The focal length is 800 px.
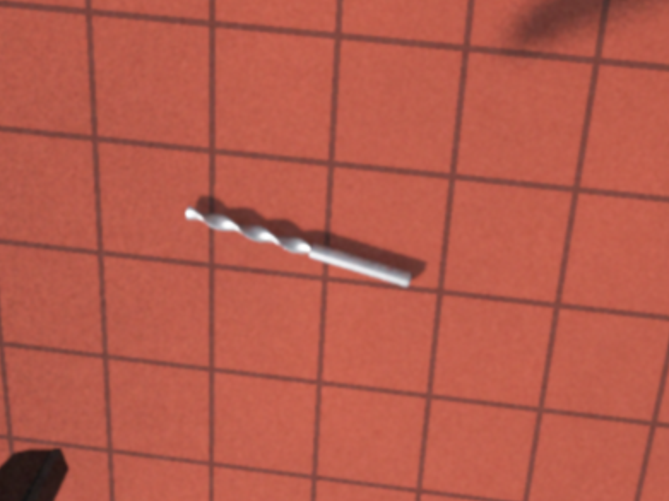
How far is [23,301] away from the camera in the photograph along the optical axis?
0.651ft

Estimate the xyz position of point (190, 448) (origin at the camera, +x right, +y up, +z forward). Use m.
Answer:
(-0.036, -0.050, 0.202)

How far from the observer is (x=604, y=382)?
17.7 centimetres

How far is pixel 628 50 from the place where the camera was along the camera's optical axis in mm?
157

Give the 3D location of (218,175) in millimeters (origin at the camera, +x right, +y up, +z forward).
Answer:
(-25, 16, 180)

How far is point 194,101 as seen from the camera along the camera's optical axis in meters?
0.177

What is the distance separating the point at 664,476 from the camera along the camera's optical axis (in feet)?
0.594

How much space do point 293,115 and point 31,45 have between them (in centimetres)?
5.8

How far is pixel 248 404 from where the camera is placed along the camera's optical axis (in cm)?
19.5

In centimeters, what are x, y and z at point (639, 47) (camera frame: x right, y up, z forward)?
(6.0, 4.0, 15.7)

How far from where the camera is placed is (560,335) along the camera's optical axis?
0.176 meters

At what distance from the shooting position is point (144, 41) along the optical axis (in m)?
0.175

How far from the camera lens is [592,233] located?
0.168 meters
